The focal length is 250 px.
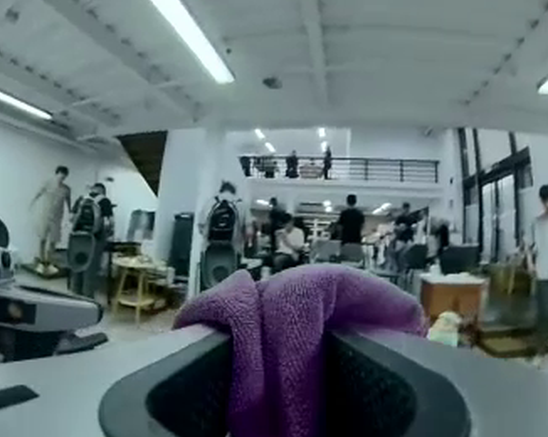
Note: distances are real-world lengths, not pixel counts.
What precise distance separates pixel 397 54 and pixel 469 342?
3.141 metres

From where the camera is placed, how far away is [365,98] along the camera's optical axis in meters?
2.845

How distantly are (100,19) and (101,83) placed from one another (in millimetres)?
1287

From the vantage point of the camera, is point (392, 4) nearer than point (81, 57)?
Yes

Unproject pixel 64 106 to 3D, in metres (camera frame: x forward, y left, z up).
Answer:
(2.846, 3.007, 1.520)

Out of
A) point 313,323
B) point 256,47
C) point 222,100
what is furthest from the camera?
point 222,100

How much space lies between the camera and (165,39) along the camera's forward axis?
77.97 inches

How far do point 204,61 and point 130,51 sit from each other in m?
0.980

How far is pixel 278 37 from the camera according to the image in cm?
195.4

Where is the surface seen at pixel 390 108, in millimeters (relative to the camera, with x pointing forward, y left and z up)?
(2841, -1475, 1375)

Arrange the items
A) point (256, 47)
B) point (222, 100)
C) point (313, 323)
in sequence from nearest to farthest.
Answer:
point (313, 323), point (256, 47), point (222, 100)

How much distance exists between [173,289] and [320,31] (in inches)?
133.18

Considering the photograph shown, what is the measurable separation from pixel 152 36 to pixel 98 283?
291.8 centimetres

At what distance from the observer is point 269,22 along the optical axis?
176.3cm

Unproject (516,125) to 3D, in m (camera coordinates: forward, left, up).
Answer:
(2.398, -3.191, 1.160)

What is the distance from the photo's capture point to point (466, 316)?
7.396 feet

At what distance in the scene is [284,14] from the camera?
1.656 meters

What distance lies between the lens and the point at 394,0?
4.492 ft

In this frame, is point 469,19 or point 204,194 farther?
point 204,194

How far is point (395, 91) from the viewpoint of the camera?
2.591 metres

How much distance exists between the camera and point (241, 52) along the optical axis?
2.198 metres

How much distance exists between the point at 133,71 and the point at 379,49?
2.478 m

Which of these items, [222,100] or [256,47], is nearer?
[256,47]
